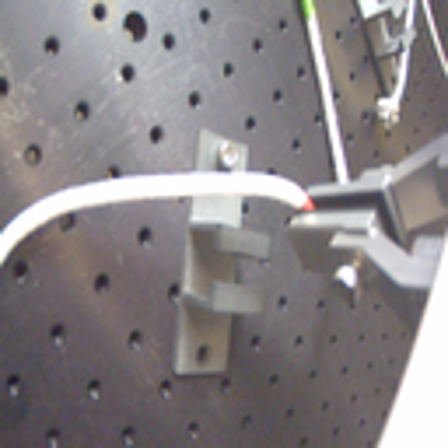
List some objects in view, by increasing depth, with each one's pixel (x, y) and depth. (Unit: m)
gray plastic bracket: [215, 236]; 0.150 m
metal screw: [229, 152]; 0.177 m
white cable: [386, 106]; 0.252 m

